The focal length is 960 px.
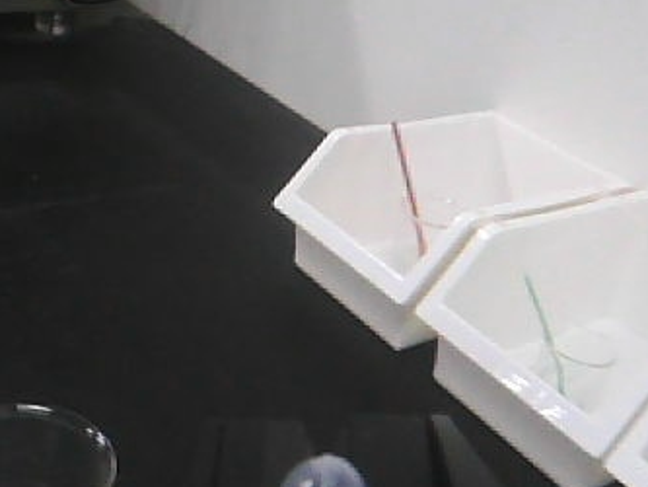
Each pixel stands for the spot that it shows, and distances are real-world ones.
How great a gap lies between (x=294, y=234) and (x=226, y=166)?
0.132 m

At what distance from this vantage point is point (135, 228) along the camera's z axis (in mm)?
777

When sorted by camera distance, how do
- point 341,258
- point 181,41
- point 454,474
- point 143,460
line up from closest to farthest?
point 454,474, point 143,460, point 341,258, point 181,41

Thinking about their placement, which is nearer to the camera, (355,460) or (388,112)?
(355,460)

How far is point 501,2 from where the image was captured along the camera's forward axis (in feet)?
2.722

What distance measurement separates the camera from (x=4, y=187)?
0.799m

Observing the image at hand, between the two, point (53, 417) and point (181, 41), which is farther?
point (181, 41)

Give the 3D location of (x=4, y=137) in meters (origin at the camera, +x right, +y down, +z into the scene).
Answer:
(-0.291, -0.097, 0.880)

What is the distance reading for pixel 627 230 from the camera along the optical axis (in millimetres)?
732

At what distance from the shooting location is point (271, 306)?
2.347ft

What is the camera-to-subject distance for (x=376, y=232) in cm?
78.7

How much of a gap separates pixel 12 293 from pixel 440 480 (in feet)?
2.000

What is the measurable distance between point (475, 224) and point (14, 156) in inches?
16.97

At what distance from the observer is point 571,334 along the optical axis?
2.382ft

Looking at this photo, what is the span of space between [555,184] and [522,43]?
124mm

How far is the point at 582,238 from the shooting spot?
2.306 ft

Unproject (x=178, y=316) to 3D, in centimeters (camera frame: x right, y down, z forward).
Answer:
(-10.3, 5.2, 68.2)

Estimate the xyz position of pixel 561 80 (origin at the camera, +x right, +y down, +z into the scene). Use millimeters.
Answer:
(196, -134, 796)

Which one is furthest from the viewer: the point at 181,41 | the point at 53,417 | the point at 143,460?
the point at 181,41

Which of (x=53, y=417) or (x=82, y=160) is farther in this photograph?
(x=82, y=160)

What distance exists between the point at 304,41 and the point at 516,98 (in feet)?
0.962

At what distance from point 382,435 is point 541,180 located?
722 mm

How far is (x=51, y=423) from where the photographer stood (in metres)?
0.428
